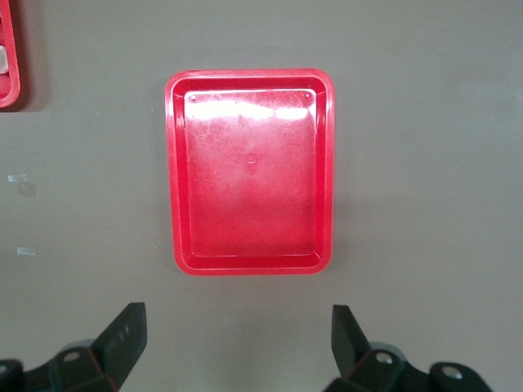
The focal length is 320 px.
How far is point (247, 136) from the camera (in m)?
0.533
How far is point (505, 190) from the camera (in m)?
0.547
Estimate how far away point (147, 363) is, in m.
0.597
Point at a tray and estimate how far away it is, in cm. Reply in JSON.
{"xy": [251, 131], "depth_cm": 53.1}
